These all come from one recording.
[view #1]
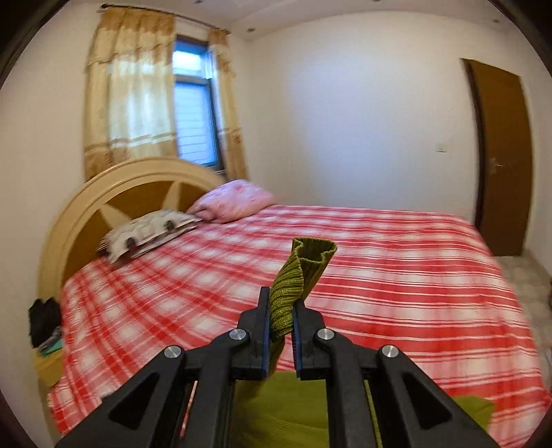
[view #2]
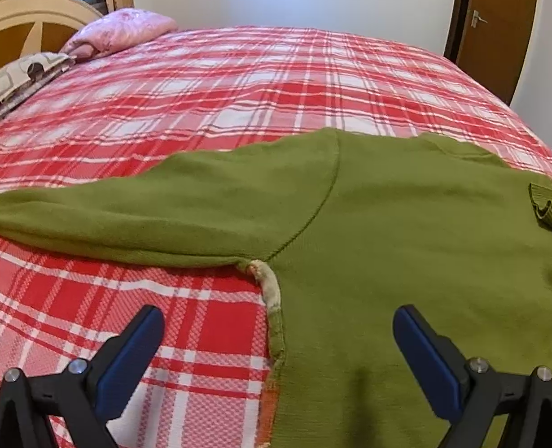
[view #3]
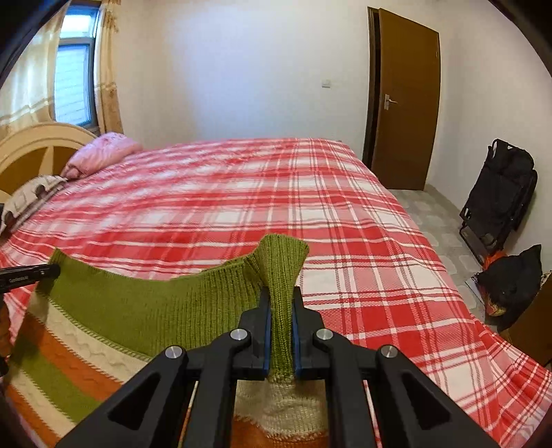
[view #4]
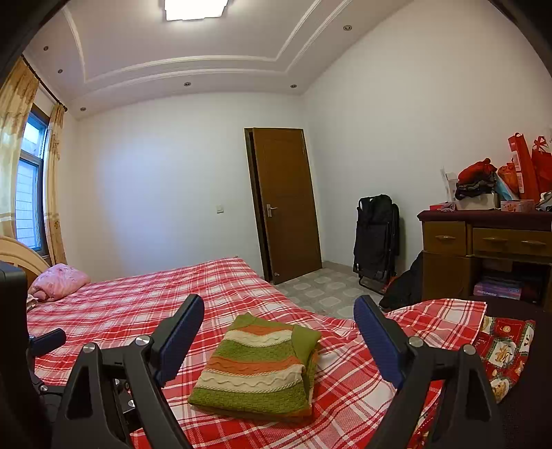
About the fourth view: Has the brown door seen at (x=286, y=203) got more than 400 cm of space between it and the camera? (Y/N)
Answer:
N.
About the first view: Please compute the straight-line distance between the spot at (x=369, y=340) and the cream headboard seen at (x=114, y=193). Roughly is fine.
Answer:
roughly 149 cm
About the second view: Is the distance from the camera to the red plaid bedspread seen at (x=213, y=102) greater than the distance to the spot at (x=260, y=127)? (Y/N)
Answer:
Y.
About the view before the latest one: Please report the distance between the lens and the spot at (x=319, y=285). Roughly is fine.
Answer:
I'd say 26 cm.
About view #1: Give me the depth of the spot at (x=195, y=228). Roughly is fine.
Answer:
The depth is 126 cm.
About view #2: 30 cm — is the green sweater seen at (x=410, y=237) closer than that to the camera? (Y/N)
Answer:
Y.
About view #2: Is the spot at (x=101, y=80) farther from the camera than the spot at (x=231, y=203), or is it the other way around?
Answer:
That's the spot at (x=101, y=80).
